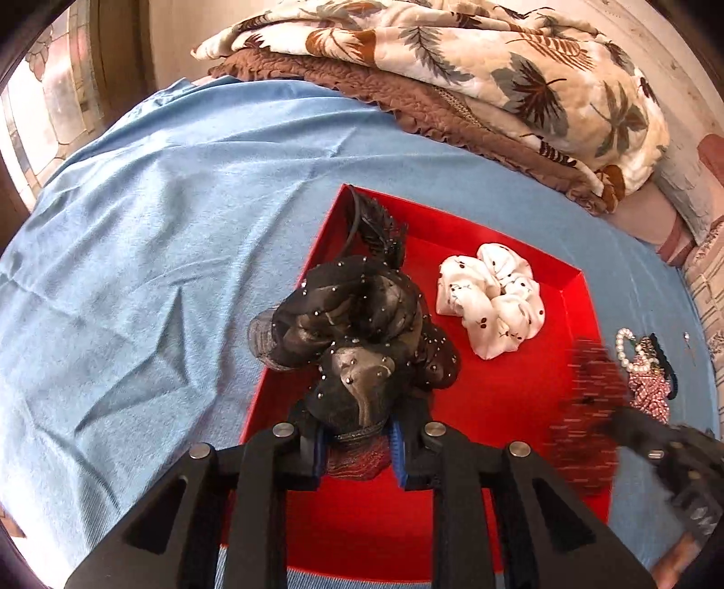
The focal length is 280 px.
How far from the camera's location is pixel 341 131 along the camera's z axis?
0.316 metres

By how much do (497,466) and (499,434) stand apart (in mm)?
109

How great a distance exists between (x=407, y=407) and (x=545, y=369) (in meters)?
0.159

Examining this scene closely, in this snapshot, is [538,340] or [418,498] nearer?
[418,498]

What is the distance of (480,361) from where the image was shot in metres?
0.175

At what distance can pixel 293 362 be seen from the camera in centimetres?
9.5

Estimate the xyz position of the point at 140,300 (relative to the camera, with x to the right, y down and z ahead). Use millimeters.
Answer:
(-158, -3, 155)

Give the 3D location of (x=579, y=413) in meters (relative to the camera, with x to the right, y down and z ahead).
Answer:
(0.174, 0.087, 0.155)

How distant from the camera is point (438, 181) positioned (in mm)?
286

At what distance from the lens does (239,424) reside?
13.0cm

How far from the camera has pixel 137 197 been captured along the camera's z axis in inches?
7.86

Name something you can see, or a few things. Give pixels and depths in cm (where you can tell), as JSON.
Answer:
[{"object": "red tray", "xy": [498, 408], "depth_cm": 15.8}, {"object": "white patterned scrunchie", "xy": [493, 299]}, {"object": "blue cloth", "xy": [181, 272], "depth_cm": 17.2}, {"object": "pearl bracelet", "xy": [627, 345]}, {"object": "maroon polka-dot scrunchie", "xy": [584, 417], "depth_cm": 15.1}, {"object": "pink checked scrunchie", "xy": [652, 394]}]

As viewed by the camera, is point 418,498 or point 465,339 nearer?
point 418,498

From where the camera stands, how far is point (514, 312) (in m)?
0.169

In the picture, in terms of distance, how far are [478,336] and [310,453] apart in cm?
12.5

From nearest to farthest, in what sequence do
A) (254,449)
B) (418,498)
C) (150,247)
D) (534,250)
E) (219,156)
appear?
(254,449) → (418,498) → (150,247) → (534,250) → (219,156)

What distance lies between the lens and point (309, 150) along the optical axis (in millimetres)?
277

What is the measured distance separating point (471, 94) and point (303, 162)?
0.872 ft
